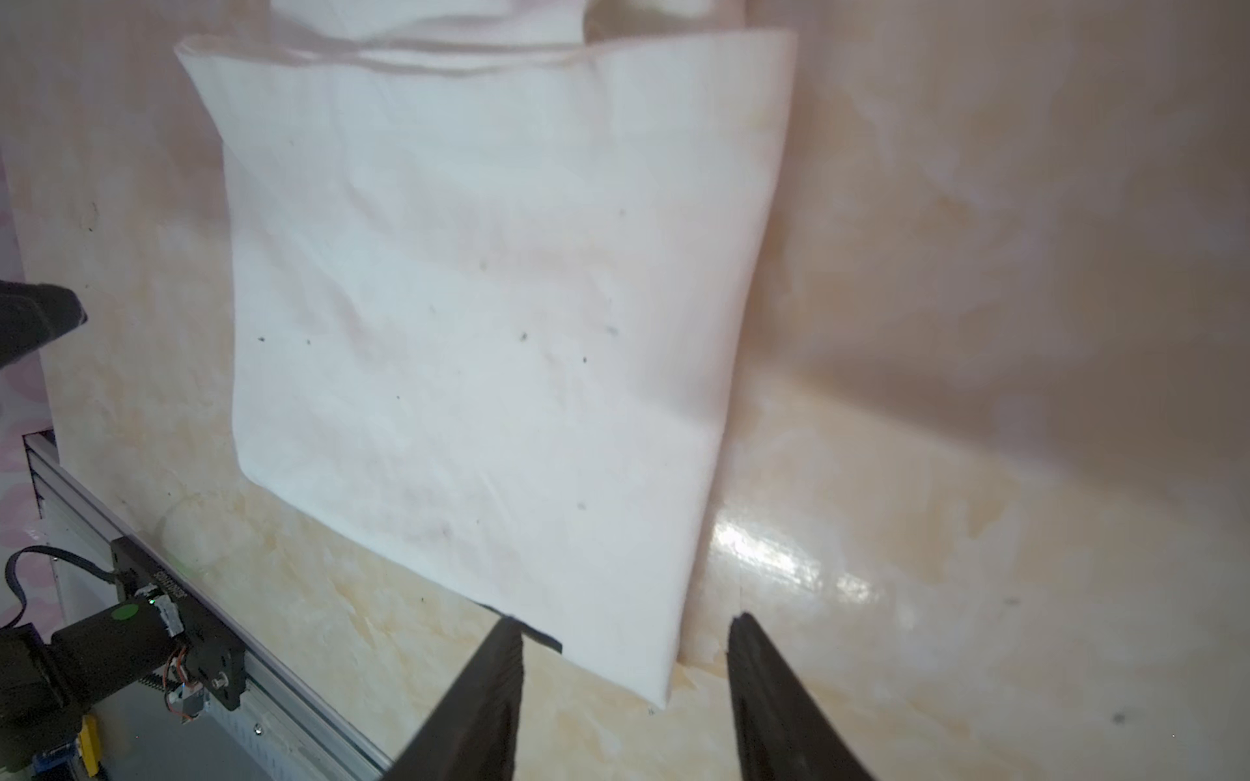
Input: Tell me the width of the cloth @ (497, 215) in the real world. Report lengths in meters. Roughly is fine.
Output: About 0.22 m.
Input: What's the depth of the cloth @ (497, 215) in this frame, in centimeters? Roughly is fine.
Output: Close to 15 cm.
